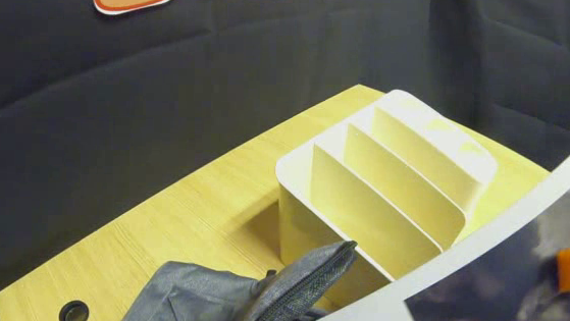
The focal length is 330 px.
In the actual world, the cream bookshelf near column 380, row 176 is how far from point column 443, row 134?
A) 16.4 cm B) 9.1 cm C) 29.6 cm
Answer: A) 16.4 cm
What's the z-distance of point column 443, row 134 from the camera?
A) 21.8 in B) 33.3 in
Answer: A) 21.8 in
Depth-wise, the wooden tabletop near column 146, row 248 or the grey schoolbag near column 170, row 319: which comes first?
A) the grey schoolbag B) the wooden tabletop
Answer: A) the grey schoolbag
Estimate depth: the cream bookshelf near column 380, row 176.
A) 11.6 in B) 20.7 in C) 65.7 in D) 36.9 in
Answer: B) 20.7 in
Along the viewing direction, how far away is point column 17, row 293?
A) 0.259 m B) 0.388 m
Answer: B) 0.388 m
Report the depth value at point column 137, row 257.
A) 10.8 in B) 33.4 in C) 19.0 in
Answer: C) 19.0 in
